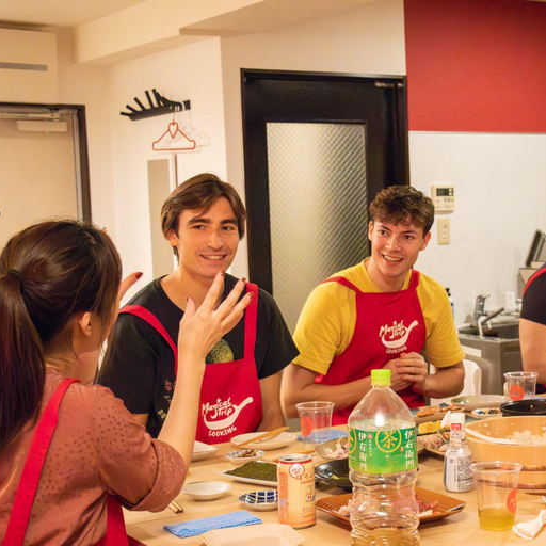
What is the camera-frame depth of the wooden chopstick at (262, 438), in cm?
244.5
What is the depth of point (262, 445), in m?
2.40
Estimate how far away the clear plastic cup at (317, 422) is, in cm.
240.2
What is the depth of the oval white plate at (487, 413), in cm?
259.6
